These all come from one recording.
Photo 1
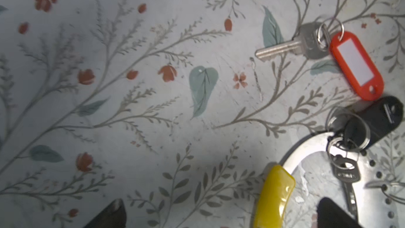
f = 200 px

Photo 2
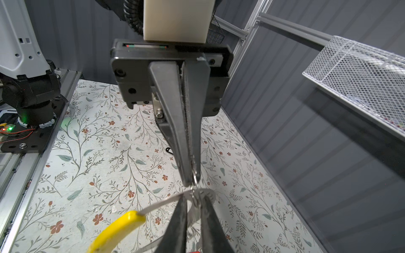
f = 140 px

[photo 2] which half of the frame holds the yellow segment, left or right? left
